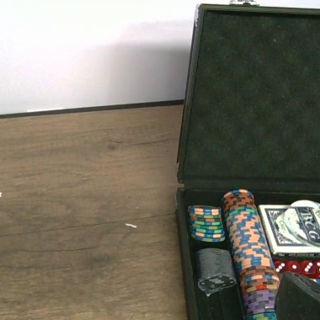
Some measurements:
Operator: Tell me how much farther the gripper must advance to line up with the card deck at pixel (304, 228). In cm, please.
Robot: Approximately 25.1 cm.
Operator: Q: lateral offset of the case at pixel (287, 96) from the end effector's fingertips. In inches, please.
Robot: Best guess: 7.4 in to the right.
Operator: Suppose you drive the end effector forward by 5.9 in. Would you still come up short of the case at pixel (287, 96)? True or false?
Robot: True.
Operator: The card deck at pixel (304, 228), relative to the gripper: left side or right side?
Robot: Going by the photo, right.
